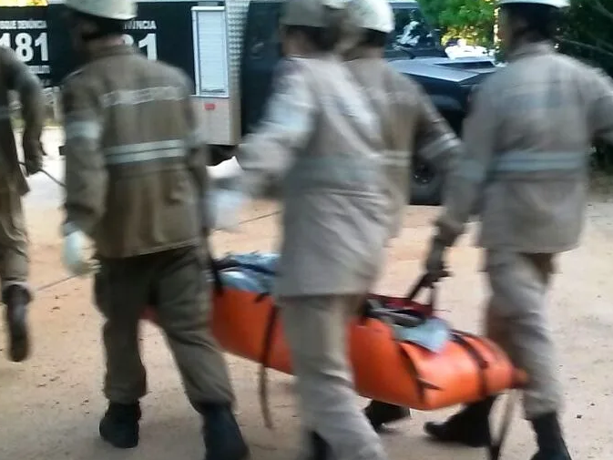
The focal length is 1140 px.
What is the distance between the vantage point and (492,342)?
4.40 m

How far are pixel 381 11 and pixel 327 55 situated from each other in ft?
4.48

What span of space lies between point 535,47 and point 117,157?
5.38 feet

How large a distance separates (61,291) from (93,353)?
180 cm

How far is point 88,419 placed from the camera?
5.32 metres

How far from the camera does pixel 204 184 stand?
15.4 feet

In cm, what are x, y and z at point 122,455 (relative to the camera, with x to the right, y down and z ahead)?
(-78, 96, 486)

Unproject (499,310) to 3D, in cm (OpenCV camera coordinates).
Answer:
(73, 30, 436)

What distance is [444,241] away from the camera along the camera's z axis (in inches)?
173

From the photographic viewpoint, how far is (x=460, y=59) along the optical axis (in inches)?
498

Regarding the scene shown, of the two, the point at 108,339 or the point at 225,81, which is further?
the point at 225,81

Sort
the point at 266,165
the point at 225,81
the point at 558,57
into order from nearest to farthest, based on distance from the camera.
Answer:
1. the point at 266,165
2. the point at 558,57
3. the point at 225,81

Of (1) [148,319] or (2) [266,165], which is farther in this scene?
(1) [148,319]

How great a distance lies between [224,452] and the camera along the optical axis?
4459 mm

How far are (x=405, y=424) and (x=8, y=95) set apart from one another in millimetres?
2619

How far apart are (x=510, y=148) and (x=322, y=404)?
3.88 ft

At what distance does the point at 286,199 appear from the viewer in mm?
3938

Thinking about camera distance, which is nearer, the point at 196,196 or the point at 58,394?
the point at 196,196

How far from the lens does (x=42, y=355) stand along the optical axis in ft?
21.0

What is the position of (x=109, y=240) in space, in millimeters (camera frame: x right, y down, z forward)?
(-767, 39, 4443)

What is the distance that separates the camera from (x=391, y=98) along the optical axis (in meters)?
4.72

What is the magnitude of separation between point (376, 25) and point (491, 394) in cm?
185

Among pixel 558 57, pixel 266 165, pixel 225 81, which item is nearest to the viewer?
pixel 266 165
